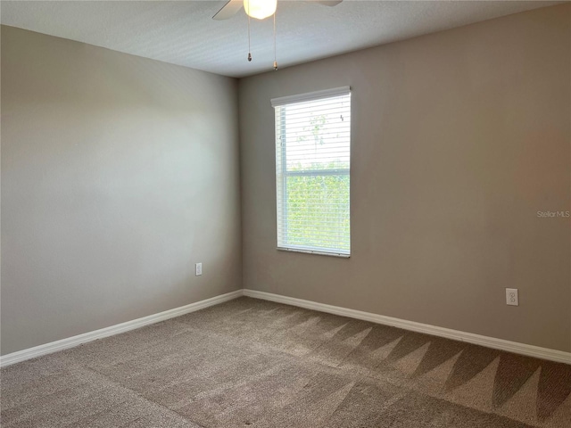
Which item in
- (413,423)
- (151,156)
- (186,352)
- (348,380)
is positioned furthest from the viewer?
(151,156)

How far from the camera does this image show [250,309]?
4039 millimetres

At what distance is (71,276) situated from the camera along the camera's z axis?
3.22 meters

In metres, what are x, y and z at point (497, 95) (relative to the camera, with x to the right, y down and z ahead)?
(1.45, -0.81, 2.93)

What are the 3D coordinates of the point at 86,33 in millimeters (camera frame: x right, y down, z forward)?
(-1410, -1278, 3027)

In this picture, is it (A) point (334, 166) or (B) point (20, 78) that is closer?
(B) point (20, 78)

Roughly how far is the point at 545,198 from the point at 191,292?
3.01m

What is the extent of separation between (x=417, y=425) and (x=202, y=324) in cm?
208

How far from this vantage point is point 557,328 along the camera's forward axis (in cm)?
278

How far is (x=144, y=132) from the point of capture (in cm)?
366

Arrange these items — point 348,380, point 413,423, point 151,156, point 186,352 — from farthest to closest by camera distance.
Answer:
point 151,156
point 186,352
point 348,380
point 413,423

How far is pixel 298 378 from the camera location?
8.56ft

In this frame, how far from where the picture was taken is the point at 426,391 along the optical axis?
2410 millimetres

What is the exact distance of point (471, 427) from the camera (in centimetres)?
206

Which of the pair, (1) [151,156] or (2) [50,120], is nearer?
(2) [50,120]

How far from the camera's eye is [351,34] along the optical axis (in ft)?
10.3

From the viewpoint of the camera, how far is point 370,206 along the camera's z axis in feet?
11.7

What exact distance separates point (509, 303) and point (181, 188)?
9.33 ft

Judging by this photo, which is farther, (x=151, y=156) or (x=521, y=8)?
(x=151, y=156)

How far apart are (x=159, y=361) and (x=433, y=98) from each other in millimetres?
2719

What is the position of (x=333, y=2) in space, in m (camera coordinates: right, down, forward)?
(0.24, -1.08, 2.17)

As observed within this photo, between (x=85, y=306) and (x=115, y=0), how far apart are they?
7.18ft

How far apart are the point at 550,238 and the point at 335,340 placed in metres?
1.62
